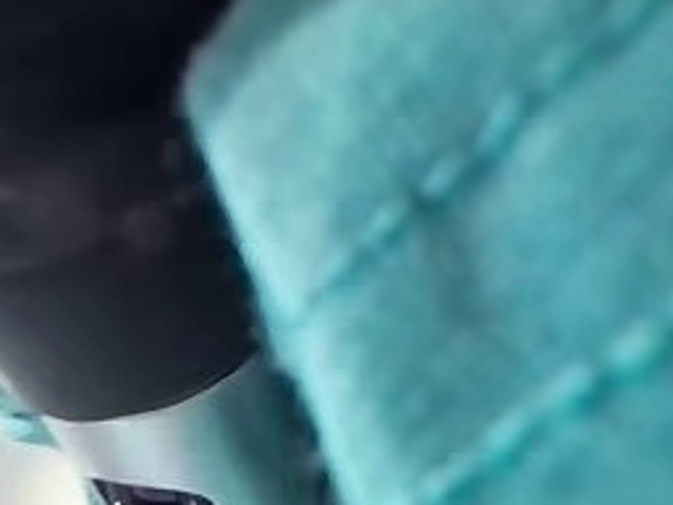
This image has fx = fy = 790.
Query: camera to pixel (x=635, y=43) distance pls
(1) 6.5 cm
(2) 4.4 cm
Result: 2
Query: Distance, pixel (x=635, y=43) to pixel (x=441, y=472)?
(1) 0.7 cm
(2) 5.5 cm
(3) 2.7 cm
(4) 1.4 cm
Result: 3
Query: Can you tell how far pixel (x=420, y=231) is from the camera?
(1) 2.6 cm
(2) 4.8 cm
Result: 2
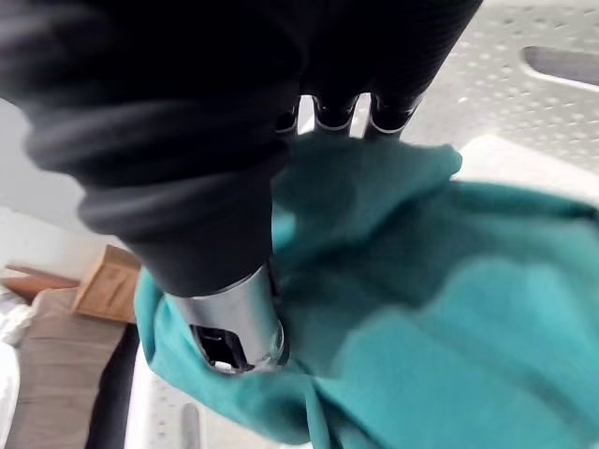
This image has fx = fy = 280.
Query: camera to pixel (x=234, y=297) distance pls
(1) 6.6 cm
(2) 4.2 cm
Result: 1
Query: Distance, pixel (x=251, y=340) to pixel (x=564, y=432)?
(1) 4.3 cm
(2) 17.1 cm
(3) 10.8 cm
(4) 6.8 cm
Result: 3
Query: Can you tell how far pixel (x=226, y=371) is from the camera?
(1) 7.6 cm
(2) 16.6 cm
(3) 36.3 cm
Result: 1
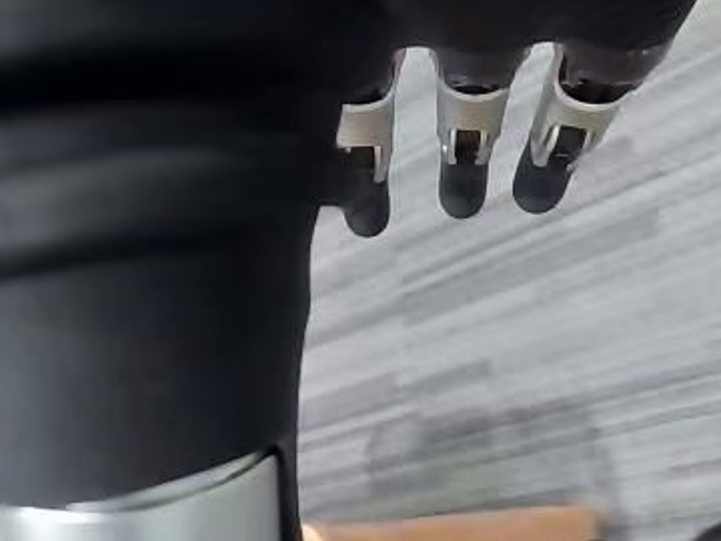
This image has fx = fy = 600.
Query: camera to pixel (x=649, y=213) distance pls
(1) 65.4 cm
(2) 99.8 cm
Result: 1
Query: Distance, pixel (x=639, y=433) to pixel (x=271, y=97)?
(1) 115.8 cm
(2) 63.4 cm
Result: 2
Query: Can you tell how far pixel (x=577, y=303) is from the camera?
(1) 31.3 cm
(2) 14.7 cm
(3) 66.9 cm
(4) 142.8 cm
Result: 3
